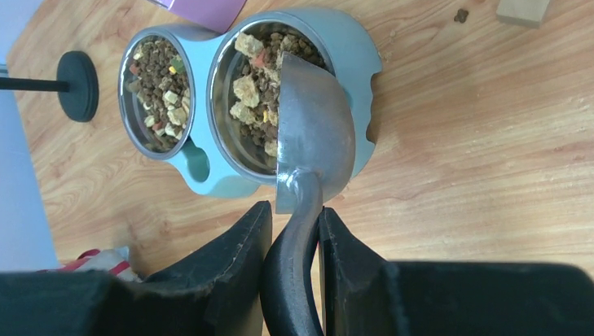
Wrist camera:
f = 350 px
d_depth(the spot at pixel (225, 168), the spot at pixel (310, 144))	6.2 inches
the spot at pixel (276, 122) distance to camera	11.1 inches
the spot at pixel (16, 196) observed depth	29.1 inches
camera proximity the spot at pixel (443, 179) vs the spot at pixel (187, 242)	The spot at pixel (443, 179)
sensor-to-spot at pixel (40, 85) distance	20.4 inches
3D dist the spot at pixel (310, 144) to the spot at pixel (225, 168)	6.8 inches
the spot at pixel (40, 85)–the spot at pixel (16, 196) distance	13.9 inches
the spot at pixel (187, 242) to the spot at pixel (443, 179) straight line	13.0 inches
